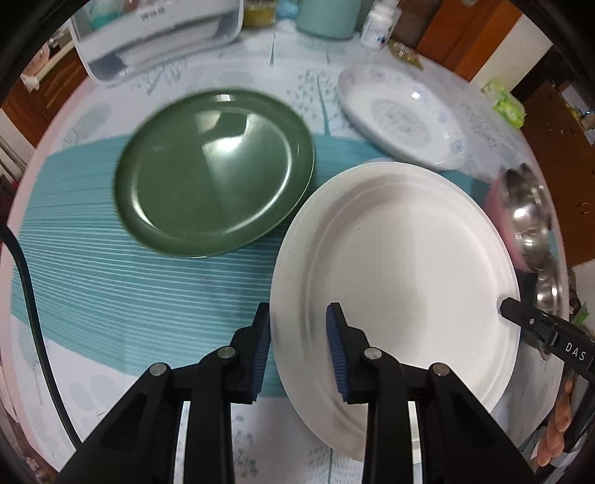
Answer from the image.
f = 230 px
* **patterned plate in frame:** yes
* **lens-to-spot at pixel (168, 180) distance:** 0.16 metres
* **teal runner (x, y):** (112, 279)
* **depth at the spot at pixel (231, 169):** 0.17 metres
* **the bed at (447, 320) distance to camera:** not in view
